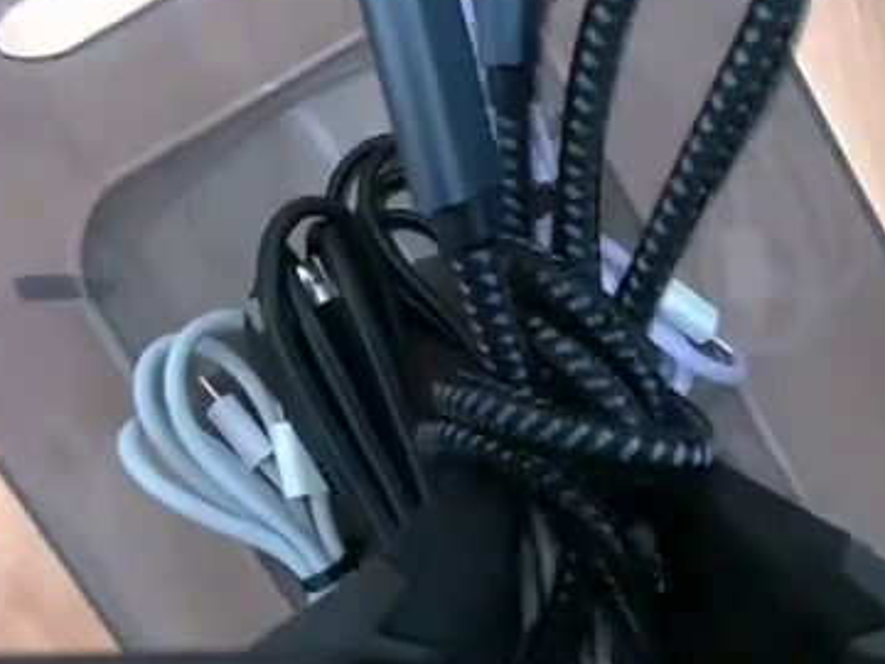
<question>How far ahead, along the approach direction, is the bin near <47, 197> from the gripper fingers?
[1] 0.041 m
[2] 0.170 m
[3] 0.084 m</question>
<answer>3</answer>
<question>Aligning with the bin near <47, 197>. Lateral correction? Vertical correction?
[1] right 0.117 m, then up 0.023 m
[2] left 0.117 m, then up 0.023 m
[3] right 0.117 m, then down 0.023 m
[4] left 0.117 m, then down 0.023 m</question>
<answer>2</answer>
